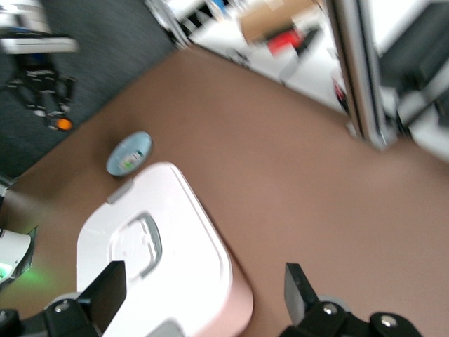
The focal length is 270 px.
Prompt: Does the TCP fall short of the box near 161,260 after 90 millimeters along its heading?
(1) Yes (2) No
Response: (1)

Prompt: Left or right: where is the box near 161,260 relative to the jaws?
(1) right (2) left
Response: (2)

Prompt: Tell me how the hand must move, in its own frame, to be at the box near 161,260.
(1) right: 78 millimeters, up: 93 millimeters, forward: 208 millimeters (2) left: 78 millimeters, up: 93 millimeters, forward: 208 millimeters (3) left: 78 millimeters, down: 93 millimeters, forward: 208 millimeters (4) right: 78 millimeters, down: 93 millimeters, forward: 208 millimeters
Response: (3)

